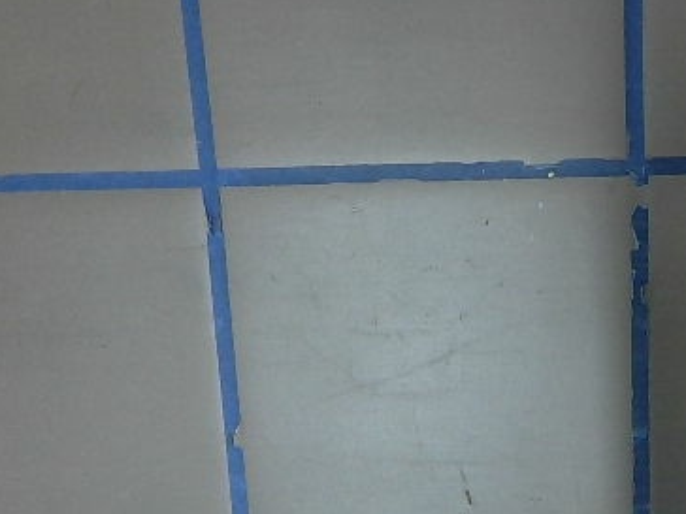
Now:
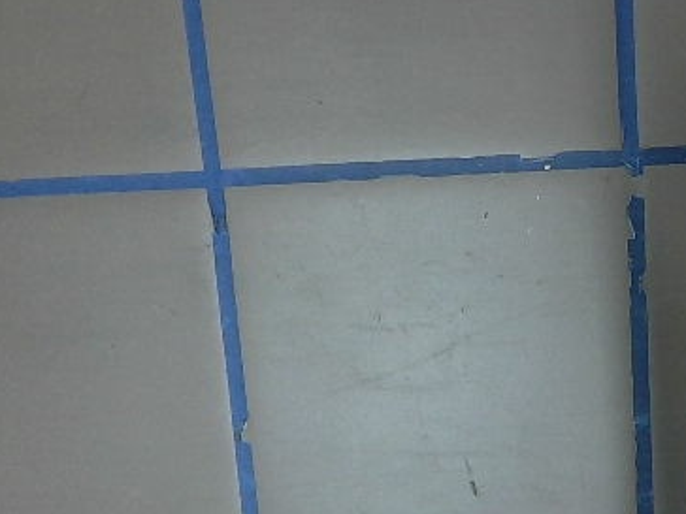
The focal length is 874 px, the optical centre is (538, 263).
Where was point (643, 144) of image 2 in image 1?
[649, 153]
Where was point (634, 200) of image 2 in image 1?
[637, 210]
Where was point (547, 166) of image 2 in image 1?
[550, 174]
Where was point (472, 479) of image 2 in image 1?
[466, 488]
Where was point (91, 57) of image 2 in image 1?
[85, 51]
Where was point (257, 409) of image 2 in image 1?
[249, 413]
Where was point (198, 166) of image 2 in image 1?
[194, 165]
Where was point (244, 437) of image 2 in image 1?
[236, 441]
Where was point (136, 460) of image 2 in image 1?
[126, 461]
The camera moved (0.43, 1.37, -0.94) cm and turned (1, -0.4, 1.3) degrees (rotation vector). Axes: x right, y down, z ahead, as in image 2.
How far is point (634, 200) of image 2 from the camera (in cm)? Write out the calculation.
Match in image 1: (637, 210)
Lens distortion: small
With the camera's turn undone = (637, 210) rotated by (-1, 0.4, -1.3) degrees = (642, 223)
Parallax in y = 223 − 200 = 23 px
Pixels from centre = 223 − 263 = -40 px
Depth = (focal length × move down − pixels from centre × move ahead) / parallax = (874 × 1.37 − (-40) × (-0.94)) / 23 = (1197.38 − 37.6) / 23 = 1159.78 / 23 = 50.4 cm
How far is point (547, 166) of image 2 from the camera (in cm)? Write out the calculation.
Match in image 1: (550, 174)
Lens distortion: small
With the camera's turn undone = (550, 174) rotated by (-1, 0.4, -1.3) degrees = (554, 189)
Parallax in y = 189 − 166 = 23 px
Pixels from centre = 189 − 263 = -74 px
Depth = (focal length × move down − pixels from centre × move ahead) / parallax = (874 × 1.37 − (-74) × (-0.94)) / 23 = (1197.38 − 69.56) / 23 = 1127.82 / 23 = 49.0 cm
